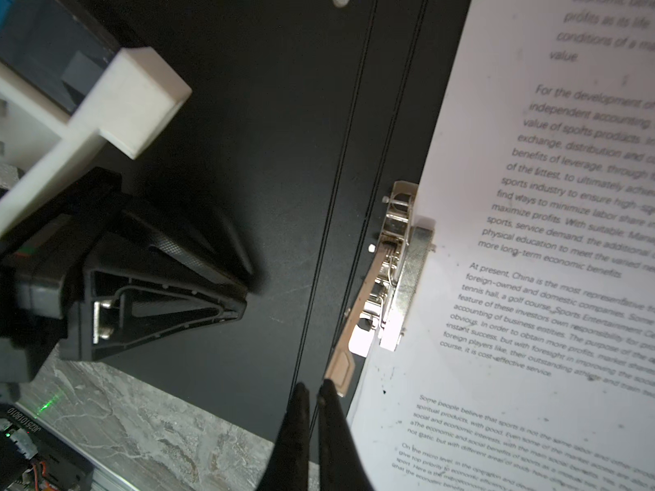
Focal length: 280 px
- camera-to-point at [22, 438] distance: 29.1 centimetres
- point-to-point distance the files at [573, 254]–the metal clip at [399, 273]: 7.5 centimetres
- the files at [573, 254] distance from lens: 12.9 centimetres
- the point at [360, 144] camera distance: 13.4 centimetres
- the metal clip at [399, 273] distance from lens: 14.8 centimetres
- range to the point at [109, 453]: 28.5 centimetres
